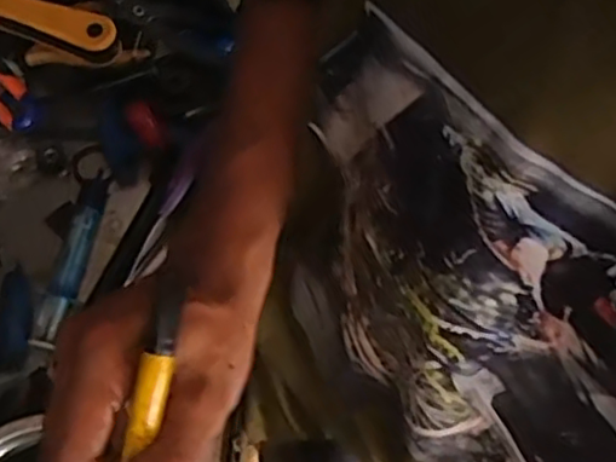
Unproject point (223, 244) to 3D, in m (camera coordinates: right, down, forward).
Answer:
(-0.041, 0.006, 0.363)

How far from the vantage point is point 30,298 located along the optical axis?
0.54 m

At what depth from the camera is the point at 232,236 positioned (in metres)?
0.37

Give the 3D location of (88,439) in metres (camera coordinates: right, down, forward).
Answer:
(-0.086, 0.081, 0.295)

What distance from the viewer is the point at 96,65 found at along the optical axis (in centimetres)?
56.7

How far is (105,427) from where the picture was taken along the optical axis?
29.9 cm

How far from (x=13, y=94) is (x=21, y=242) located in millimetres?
114

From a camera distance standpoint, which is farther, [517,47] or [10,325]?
[10,325]

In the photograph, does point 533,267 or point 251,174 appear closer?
point 533,267

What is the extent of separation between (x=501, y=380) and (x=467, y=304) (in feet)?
0.15

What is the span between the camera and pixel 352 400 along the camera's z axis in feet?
1.40

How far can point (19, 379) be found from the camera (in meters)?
0.50

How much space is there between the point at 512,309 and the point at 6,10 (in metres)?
0.45

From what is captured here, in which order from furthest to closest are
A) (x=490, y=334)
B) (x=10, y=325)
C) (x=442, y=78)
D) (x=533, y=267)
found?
(x=10, y=325) > (x=490, y=334) > (x=533, y=267) > (x=442, y=78)

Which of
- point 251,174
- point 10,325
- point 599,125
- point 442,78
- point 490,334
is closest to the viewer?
point 599,125

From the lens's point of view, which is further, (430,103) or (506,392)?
(506,392)

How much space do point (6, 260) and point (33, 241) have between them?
0.02 metres

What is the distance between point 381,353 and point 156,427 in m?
0.11

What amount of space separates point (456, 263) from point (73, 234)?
0.35m

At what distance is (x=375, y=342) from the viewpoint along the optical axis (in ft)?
1.20

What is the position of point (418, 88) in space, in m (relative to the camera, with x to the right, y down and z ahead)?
(0.036, -0.048, 0.255)

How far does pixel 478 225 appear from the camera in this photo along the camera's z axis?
10.28 inches

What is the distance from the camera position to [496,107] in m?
0.23
